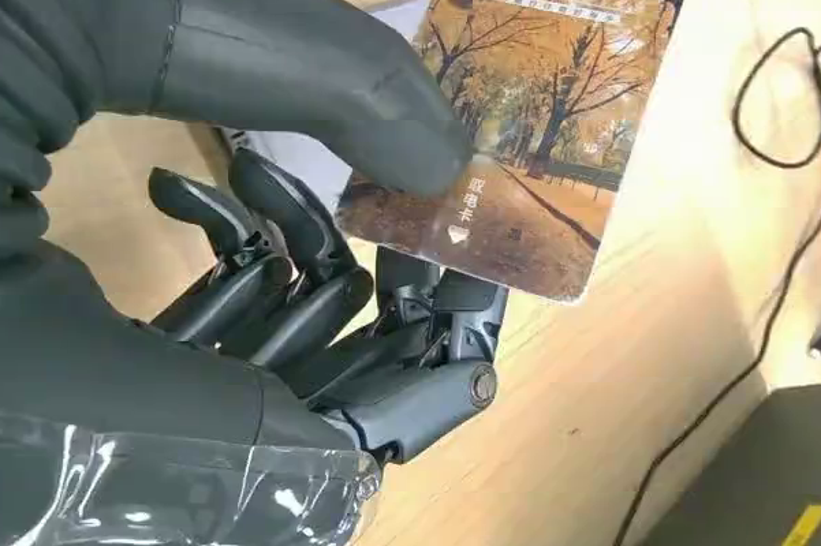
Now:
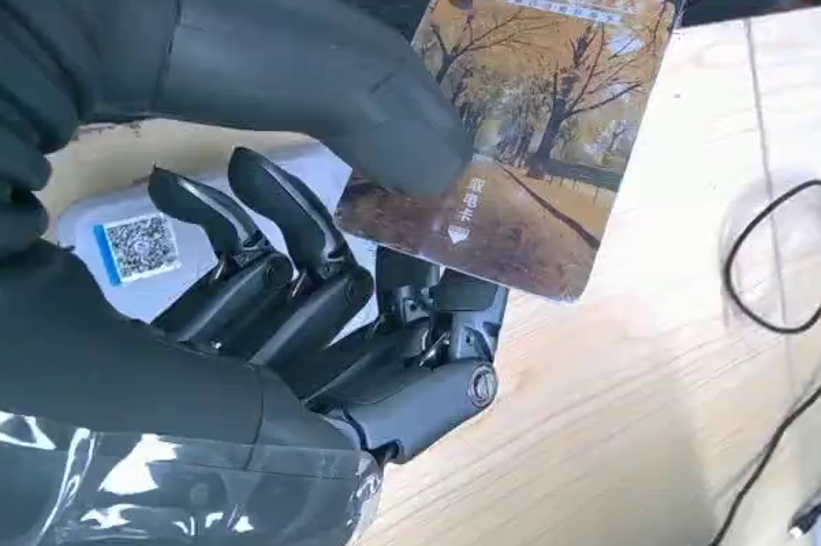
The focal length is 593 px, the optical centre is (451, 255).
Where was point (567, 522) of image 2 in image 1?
[639, 351]
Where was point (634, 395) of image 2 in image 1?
[678, 234]
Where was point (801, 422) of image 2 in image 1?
[808, 255]
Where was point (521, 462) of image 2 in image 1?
[597, 298]
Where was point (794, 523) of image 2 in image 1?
[812, 345]
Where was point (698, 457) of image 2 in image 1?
[733, 289]
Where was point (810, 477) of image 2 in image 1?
[820, 304]
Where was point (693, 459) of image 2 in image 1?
[729, 291]
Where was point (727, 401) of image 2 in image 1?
[750, 238]
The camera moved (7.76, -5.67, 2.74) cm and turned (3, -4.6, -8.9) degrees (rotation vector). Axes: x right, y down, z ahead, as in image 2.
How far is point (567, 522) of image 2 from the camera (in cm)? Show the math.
Match in image 1: (639, 351)
Lens distortion: small
Corrected for the turn = (639, 351) rotated by (-3, 4.6, 8.9) degrees = (675, 419)
Disparity in x = 675 - 567 = 108 px
Pixels from centre = 675 - 451 = 224 px
Depth = (focal length × move right - pixels from centre × move ahead) / disparity = (593 × 7.76 - 224 × 2.74) / 108 = (4601.68 - 613.76) / 108 = 3987.92 / 108 = 36.9 cm
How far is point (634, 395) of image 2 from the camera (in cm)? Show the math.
Match in image 1: (678, 234)
Lens distortion: small
Corrected for the turn = (678, 234) rotated by (-3, 4.6, 8.9) degrees = (733, 305)
Disparity in x = 733 - 634 = 99 px
Pixels from centre = 733 - 451 = 282 px
Depth = (focal length × move right - pixels from centre × move ahead) / disparity = (593 × 7.76 - 282 × 2.74) / 99 = (4601.68 - 772.68) / 99 = 3829 / 99 = 38.7 cm
